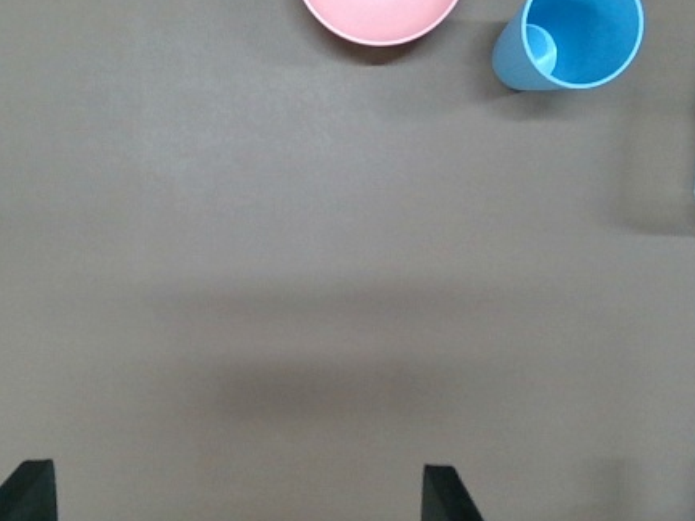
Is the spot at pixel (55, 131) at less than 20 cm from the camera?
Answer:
No
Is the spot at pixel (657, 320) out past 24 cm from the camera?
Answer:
Yes
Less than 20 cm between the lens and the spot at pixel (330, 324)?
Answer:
No
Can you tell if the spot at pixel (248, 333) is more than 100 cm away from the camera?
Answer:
No
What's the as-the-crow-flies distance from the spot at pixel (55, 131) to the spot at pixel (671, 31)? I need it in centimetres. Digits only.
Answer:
52.8
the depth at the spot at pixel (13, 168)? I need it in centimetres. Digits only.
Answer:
50.7
